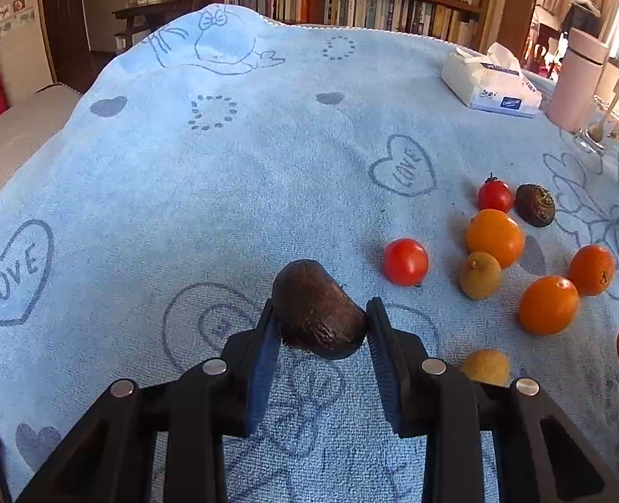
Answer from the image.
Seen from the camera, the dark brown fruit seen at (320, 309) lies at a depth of 0.10 metres.
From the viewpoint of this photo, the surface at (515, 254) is 0.17 metres away.
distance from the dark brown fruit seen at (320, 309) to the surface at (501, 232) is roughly 0.14 metres
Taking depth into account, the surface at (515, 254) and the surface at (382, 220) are 0.09 metres apart.
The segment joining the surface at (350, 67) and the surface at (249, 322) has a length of 0.36 metres.
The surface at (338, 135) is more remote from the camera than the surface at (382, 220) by 0.06 metres.
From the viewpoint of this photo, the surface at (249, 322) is 0.16 metres away.
